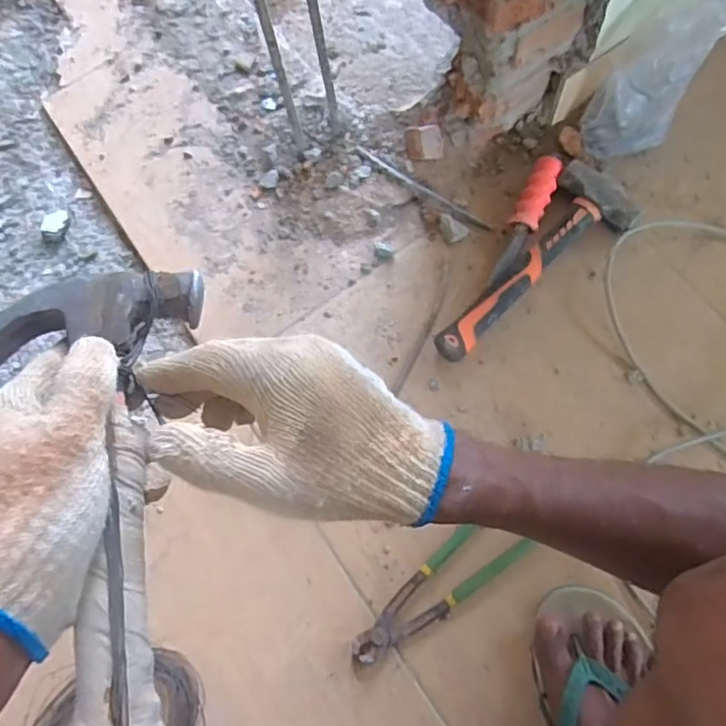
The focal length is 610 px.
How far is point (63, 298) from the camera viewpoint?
33.3cm

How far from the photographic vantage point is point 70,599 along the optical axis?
272mm

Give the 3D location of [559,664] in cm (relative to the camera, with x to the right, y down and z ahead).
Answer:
(18.1, 27.7, 55.8)

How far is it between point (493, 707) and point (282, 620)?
220mm

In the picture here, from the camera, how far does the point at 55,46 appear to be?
0.843 m

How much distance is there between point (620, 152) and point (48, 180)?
2.344 ft

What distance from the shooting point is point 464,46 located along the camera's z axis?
650mm

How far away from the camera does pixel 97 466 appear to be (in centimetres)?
28.2

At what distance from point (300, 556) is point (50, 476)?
408 mm

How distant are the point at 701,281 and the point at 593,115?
0.726ft

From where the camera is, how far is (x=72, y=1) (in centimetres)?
85.8

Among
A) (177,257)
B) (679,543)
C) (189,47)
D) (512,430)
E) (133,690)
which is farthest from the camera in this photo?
(189,47)

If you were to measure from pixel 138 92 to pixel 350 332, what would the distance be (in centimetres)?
45.0

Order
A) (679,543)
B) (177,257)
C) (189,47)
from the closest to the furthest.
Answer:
(679,543), (177,257), (189,47)

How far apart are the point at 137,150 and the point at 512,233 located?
0.489m

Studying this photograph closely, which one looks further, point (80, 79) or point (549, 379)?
point (80, 79)

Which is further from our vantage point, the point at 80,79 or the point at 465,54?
the point at 80,79

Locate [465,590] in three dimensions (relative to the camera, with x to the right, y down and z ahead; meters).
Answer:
(0.101, 0.225, 0.601)

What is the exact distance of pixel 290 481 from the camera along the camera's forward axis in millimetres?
285

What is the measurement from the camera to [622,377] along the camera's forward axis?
0.653m

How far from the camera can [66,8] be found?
2.810 ft

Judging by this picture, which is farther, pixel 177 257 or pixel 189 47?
pixel 189 47

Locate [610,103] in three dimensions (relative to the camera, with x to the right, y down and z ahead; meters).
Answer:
(0.267, -0.279, 0.660)
